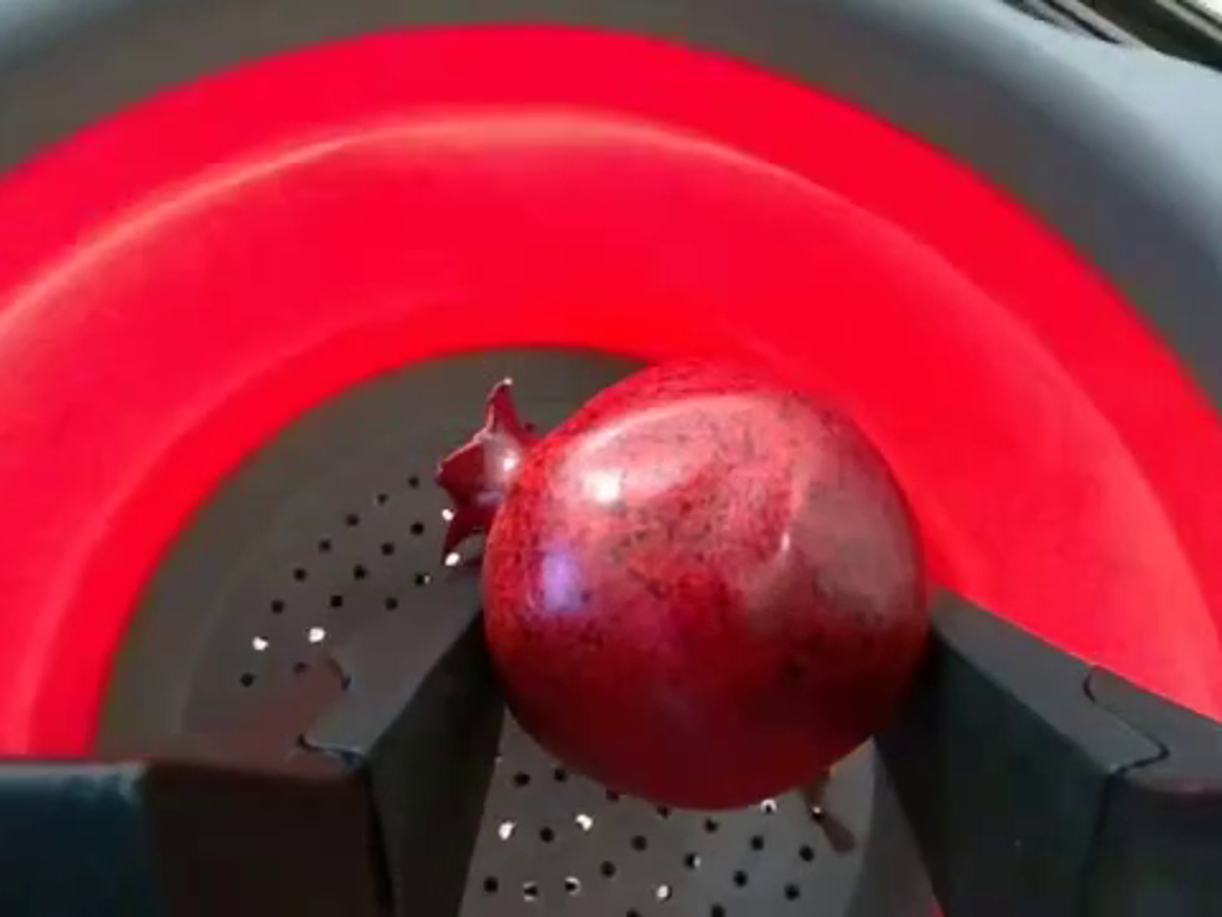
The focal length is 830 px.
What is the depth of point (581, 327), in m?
0.139
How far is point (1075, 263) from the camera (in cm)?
11.0
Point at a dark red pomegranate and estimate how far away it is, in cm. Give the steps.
Location: (703, 576)
Edges: (658, 368), (717, 807)
Size in pixels = sqrt((717 - 658)^2 + (807 - 368)^2) = 443 px
Real size: about 4.0 cm
Distance from the camera = focal length * real size / size in pixels = 830 * 4.0 / 443 = 7.5 cm
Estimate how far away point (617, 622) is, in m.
0.070
